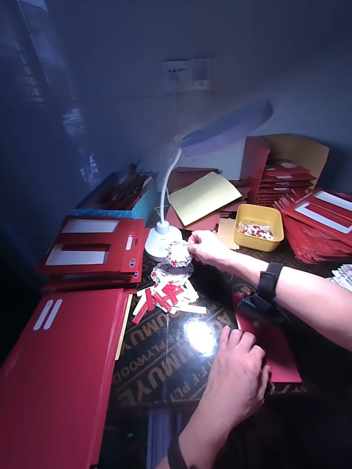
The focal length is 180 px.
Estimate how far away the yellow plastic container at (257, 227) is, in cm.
60.6
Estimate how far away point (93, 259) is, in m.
0.446
